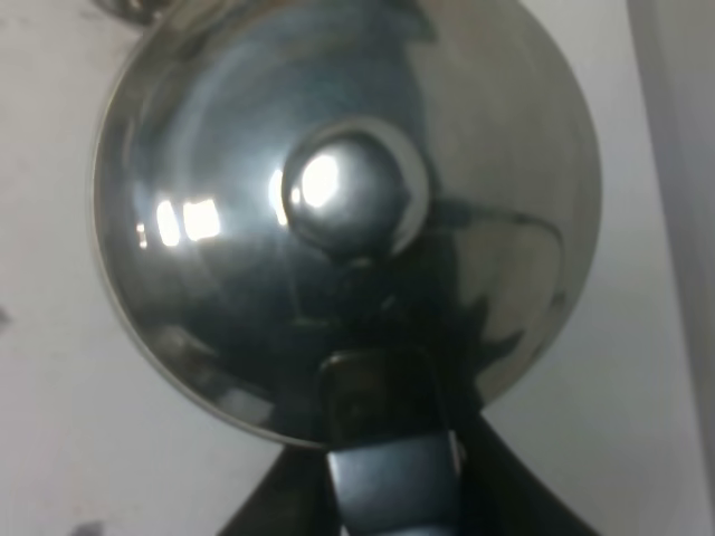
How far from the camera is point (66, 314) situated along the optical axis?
9.22 inches

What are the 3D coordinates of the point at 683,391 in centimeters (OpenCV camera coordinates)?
(15.2, 5.7, 32.4)

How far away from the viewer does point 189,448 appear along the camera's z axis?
24.7 centimetres

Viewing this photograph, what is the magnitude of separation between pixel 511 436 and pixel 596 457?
45 millimetres

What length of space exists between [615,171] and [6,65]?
249 mm

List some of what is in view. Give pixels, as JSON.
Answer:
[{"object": "lid knob", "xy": [352, 192]}]

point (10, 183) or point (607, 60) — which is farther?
point (607, 60)

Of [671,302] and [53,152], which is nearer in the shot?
[53,152]

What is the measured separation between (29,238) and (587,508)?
0.252 metres

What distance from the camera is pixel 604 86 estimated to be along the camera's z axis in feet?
1.017

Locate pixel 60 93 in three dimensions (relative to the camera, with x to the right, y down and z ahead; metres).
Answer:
(-0.102, -0.060, 0.234)

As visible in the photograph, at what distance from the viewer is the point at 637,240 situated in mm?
316

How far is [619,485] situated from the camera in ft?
1.018

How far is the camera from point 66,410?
0.234 metres

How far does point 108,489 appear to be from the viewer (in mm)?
238

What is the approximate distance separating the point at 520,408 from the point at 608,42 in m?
0.169

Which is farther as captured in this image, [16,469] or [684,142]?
[684,142]

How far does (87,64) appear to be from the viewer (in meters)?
0.237
